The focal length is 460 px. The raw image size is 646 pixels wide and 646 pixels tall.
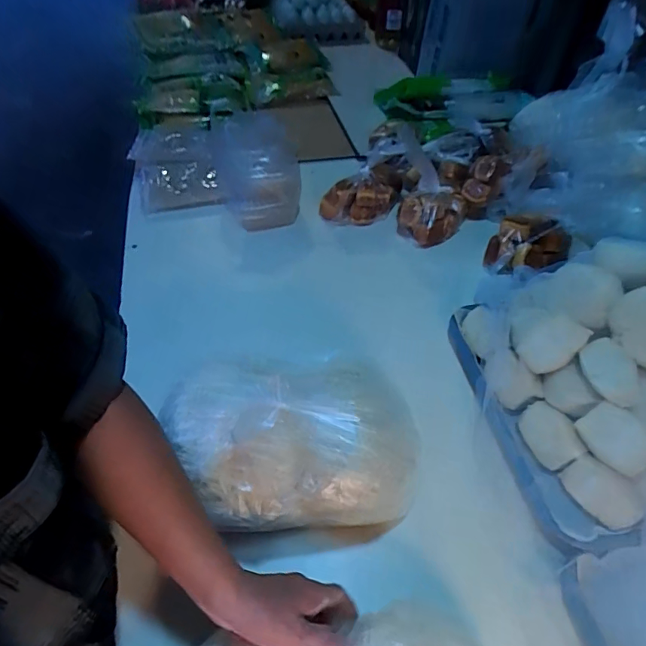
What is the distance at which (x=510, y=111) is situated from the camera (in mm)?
1138

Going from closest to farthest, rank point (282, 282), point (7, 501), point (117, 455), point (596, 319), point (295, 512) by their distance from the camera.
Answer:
point (7, 501), point (117, 455), point (295, 512), point (596, 319), point (282, 282)

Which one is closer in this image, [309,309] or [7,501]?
[7,501]

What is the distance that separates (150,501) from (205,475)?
0.11 m

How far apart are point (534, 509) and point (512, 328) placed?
247mm

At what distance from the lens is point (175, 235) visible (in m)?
0.99

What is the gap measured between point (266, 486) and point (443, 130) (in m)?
1.04

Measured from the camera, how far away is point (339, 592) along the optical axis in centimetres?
47.2

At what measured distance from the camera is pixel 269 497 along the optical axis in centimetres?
49.3

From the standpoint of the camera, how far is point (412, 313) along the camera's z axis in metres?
0.87

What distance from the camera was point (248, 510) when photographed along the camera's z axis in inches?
19.22

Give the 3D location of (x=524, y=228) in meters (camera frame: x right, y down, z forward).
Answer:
(0.361, -0.169, 0.827)

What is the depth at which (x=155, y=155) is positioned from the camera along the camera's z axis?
115.9 centimetres

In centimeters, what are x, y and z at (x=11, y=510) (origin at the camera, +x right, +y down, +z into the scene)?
(-16.9, 10.1, 25.0)

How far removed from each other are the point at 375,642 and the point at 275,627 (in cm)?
9.4

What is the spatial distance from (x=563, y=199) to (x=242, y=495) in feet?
2.37

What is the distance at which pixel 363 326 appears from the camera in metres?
0.87

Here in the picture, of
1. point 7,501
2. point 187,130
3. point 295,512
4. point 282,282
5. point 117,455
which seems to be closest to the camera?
point 7,501

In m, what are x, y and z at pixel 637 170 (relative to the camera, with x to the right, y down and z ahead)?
(0.557, -0.270, 0.818)

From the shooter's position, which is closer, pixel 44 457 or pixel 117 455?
pixel 44 457

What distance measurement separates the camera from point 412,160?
958 millimetres

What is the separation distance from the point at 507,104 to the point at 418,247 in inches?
21.75

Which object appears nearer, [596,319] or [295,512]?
[295,512]
